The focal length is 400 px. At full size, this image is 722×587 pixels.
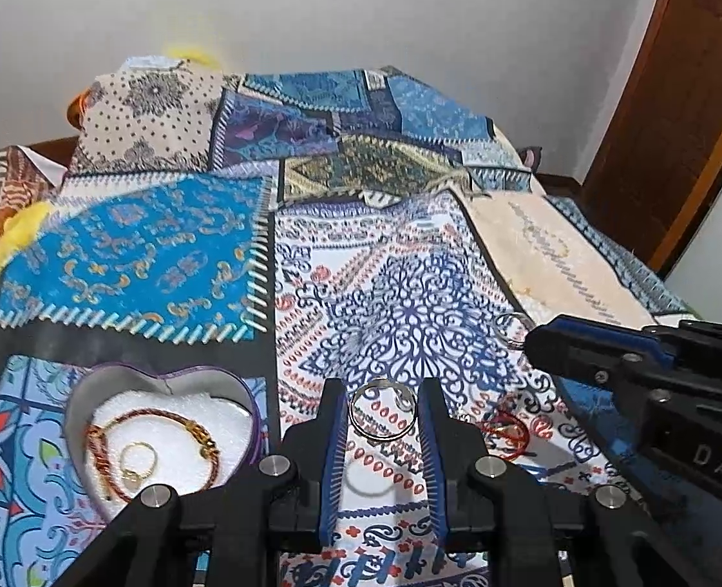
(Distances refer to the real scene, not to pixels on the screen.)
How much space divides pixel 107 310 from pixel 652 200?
2.07 metres

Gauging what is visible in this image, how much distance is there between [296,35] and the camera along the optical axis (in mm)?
1212

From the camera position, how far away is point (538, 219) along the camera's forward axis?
0.41 meters

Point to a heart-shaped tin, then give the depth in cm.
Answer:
(80, 399), 16.0 cm

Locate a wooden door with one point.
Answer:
[699,69]

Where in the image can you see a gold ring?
(138, 459)

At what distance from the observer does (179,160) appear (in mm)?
486

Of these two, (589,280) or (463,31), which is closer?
(589,280)

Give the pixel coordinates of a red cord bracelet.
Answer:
(503, 430)

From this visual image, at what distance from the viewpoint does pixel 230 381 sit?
0.19 meters

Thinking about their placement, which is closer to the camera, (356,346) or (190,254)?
(356,346)

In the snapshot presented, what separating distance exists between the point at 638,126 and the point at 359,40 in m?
1.47

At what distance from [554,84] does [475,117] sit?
1325 millimetres

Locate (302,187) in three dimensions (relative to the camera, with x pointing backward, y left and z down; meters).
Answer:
(-0.430, 0.066, -0.119)

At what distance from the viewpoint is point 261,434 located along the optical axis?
18.2 cm

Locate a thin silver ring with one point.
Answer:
(382, 413)

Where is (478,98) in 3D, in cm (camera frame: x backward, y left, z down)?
(-160.3, -52.7, -89.4)

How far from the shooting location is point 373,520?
0.455 ft

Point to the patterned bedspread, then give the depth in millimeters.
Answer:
(402, 321), 223 millimeters

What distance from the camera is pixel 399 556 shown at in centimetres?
12.4

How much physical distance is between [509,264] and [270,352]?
18.7 cm

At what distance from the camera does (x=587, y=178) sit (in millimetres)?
2011

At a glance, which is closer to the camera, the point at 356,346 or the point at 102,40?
the point at 356,346
